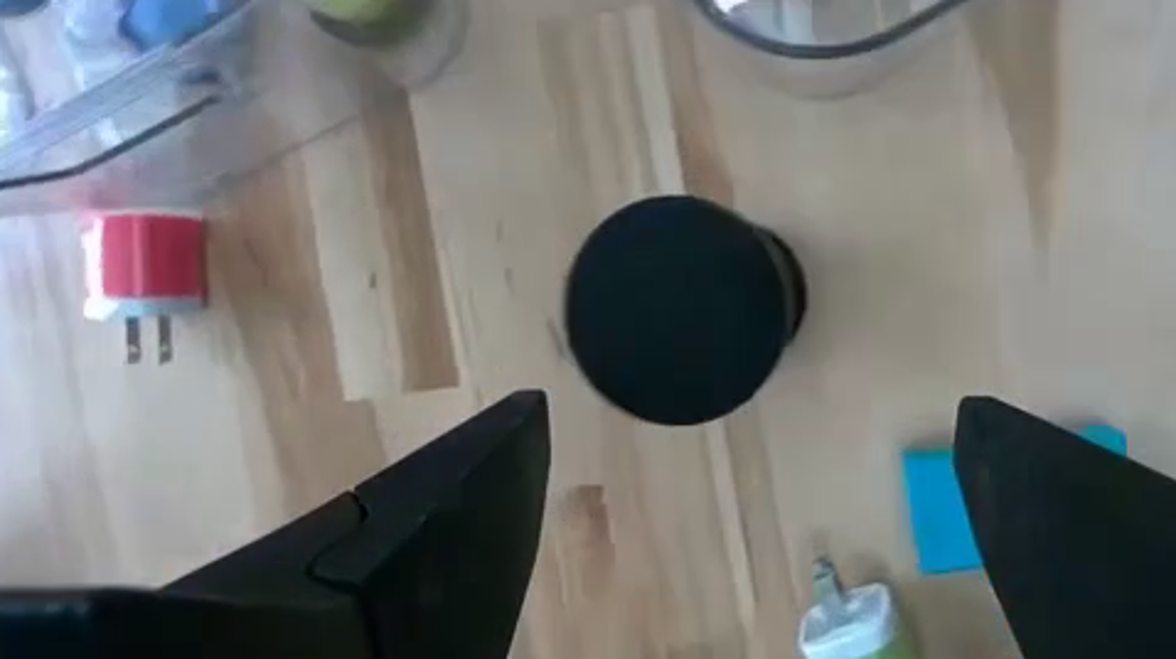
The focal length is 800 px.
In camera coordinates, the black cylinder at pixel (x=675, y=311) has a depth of 15.7 cm.
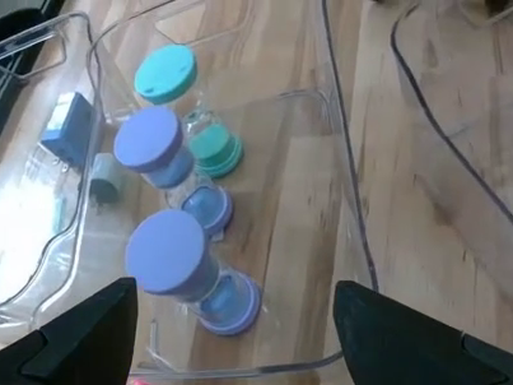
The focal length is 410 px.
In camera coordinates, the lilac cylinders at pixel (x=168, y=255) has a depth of 20.2 cm.
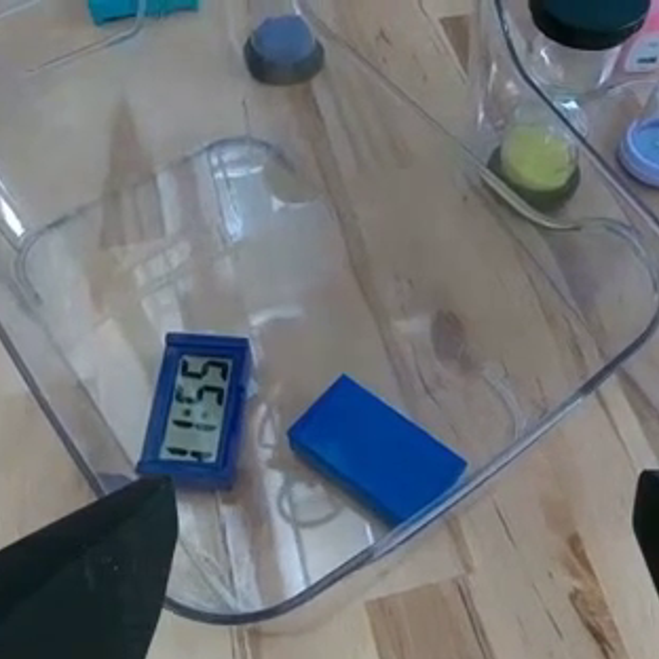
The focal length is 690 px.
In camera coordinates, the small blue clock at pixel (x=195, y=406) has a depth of 26.9 cm.
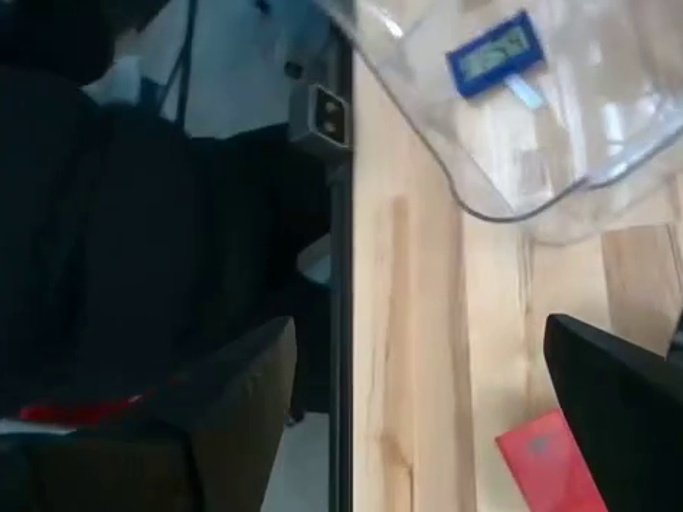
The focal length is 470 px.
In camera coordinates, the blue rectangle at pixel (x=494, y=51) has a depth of 32.4 cm.
